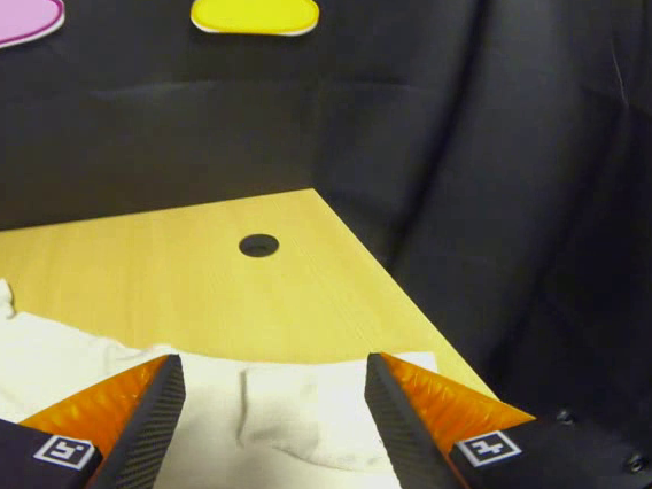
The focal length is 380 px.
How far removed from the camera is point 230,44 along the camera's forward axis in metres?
0.38

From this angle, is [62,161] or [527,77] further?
[527,77]

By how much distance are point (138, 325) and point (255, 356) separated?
131 millimetres

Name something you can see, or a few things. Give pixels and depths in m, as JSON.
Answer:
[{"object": "garment", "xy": [10, 364], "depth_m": 0.245}]

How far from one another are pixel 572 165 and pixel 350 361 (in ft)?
1.48

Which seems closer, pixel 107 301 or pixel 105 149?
pixel 107 301

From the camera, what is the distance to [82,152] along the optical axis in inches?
15.62

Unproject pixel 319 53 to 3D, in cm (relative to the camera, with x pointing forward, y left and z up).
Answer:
(44.8, 0.0, 29.8)

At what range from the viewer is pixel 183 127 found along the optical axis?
17.53 inches

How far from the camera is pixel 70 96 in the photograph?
332 millimetres

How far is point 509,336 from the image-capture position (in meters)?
0.66

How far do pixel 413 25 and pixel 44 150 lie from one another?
1.896ft

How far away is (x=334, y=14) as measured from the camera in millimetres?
405

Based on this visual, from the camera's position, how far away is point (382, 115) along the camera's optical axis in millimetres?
562

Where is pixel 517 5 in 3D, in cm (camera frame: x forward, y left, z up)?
(38.5, -31.3, 38.3)

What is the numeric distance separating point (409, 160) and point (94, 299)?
540 millimetres

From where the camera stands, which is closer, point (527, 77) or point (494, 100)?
point (527, 77)

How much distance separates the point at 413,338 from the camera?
14.88 inches
